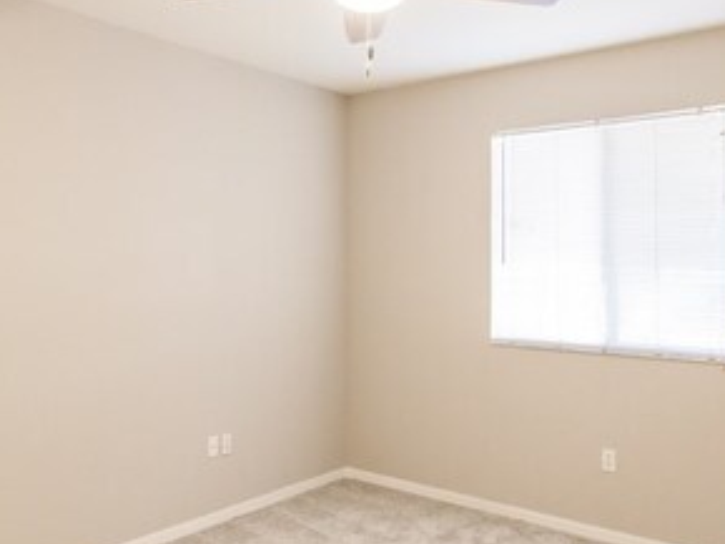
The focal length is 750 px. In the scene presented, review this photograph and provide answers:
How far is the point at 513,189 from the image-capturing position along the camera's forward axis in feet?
14.2

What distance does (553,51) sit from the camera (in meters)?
3.96

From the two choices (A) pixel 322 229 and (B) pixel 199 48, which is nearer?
(B) pixel 199 48

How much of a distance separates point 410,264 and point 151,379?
1.76 m

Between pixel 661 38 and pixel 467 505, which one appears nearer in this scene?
pixel 661 38

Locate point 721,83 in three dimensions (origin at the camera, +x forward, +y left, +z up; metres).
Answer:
(3.57, -1.65, 0.87)

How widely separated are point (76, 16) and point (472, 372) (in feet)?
9.27

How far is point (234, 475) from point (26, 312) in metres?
1.56

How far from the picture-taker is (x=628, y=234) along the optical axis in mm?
3886

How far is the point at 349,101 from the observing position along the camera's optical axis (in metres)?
4.91

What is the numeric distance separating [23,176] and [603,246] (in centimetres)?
284

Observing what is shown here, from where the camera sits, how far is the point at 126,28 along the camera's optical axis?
3.53 meters

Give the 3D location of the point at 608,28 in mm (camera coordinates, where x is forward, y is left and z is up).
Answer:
(3576, -1138, 1139)

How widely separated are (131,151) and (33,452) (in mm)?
1457

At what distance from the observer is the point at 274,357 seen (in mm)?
4421

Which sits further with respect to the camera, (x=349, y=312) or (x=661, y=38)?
(x=349, y=312)

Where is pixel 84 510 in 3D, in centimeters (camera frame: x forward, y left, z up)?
(339, 129, -110)

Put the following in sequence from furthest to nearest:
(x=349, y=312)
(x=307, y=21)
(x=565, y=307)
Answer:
(x=349, y=312) → (x=565, y=307) → (x=307, y=21)

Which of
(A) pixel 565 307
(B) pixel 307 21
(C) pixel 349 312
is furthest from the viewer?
(C) pixel 349 312

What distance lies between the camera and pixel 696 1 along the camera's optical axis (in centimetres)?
321

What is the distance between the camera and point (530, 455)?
13.7 ft

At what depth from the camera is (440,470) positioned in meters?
4.55

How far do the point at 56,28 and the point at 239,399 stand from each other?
214 centimetres
